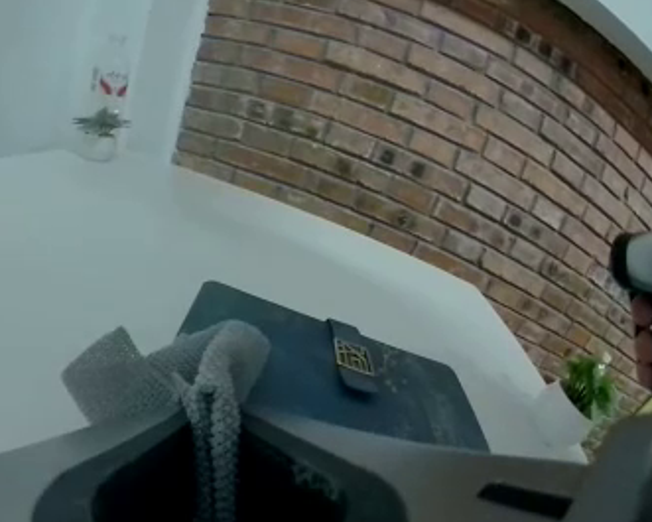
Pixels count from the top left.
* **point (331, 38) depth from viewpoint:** 61.4 centimetres
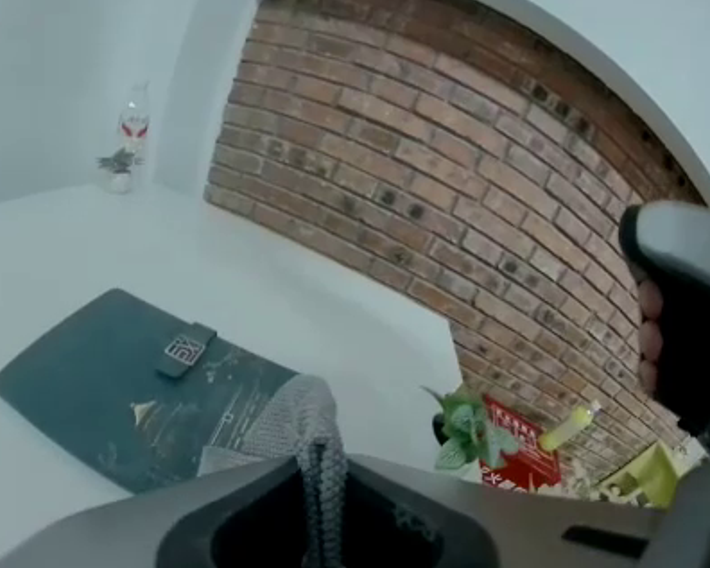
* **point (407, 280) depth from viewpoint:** 75.7 centimetres
